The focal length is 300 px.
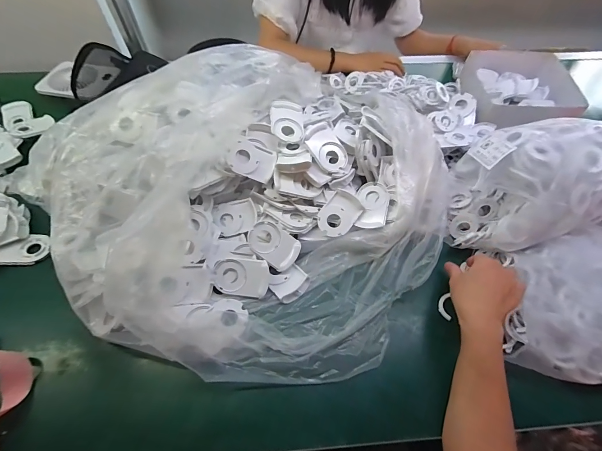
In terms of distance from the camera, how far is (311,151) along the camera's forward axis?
20.10 inches

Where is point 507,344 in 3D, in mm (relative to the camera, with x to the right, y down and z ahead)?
(298, 172, 418)

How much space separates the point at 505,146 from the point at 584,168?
107 mm

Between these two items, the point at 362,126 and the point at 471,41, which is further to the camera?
the point at 471,41

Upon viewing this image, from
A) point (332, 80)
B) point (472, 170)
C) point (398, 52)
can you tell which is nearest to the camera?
point (472, 170)

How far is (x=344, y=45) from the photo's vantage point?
1.009m

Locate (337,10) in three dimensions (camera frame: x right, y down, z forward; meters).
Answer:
(0.106, -0.620, 0.888)

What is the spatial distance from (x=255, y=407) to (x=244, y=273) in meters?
0.183

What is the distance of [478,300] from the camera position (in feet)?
1.270

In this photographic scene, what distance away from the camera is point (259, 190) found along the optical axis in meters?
0.529

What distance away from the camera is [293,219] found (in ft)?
1.729

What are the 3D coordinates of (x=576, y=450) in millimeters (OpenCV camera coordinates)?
(556, 456, 576)

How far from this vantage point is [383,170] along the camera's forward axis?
546mm

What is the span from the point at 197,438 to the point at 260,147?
425 mm

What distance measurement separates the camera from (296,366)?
1.277 ft

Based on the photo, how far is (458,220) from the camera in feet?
1.705

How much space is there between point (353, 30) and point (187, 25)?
3.512 feet

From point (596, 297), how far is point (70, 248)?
0.750 m

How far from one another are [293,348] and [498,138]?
1.571 feet

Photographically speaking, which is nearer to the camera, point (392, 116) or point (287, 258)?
point (287, 258)

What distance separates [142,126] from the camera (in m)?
0.514

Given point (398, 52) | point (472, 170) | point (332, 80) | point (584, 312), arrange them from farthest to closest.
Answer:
point (398, 52) > point (332, 80) > point (472, 170) > point (584, 312)
